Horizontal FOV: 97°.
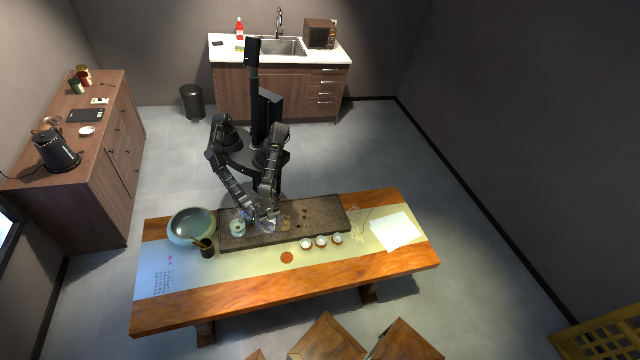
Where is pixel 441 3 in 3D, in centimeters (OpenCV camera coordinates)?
(146.2, -212.3, 339.5)

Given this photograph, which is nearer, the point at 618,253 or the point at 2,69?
the point at 2,69

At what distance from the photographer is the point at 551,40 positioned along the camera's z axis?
91.18 inches

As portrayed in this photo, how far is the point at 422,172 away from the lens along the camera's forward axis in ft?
11.309

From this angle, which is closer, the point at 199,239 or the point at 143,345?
the point at 199,239

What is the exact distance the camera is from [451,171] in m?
3.516

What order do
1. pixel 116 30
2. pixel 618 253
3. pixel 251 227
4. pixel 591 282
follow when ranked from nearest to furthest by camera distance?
pixel 251 227 → pixel 618 253 → pixel 591 282 → pixel 116 30

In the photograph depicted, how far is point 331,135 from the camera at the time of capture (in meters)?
3.680

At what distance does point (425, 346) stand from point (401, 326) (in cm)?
16.9

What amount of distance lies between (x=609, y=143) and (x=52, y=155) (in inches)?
144.38

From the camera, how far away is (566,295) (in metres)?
2.414

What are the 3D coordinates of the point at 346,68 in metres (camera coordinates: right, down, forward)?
(0.306, -1.286, 3.254)

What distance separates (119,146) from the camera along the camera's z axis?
230.4 centimetres

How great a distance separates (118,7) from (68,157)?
1.899 m

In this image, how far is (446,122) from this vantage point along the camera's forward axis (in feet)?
11.562

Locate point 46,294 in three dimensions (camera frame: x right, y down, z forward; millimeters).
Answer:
(-1823, 763, 1881)

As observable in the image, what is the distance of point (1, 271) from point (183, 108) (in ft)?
8.304

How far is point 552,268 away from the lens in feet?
8.202

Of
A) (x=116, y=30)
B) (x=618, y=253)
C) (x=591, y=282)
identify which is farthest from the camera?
(x=116, y=30)

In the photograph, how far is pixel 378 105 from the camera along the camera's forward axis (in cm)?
436.2

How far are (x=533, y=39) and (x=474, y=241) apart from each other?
1904 millimetres

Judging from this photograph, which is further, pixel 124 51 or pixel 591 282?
pixel 124 51

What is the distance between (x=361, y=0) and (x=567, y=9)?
197.9cm
